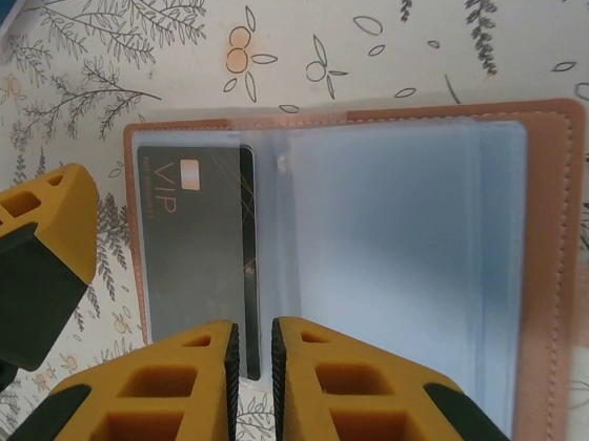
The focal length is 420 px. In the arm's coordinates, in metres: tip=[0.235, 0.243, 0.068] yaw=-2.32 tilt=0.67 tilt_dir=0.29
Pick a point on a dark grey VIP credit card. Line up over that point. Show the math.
Dark grey VIP credit card: pixel (193, 253)
Spot straight below the gripper: (340, 277)
Offset right in the picture ≈ -0.057 m
Offset up in the picture ≈ 0.000 m
Picture right, in the arm's axes = (cos(yaw), sin(yaw)) = (cos(-2.32), sin(-2.32)) = (-0.681, -0.732)
Picture up, in the arm's axes = (-sin(yaw), cos(yaw)) = (0.732, -0.681)
Move = offset right * picture right + offset up * picture up = -0.057 * (-0.681, -0.732) + 0.000 * (0.732, -0.681) = (0.039, 0.042) m
Target = tip + move = (0.235, 0.243) + (0.039, 0.042) = (0.274, 0.285) m
Distance to move = sqrt(0.039^2 + 0.042^2) = 0.057 m
Lined up before moving (within 0.02 m)? 0.057 >= 0.02, so no
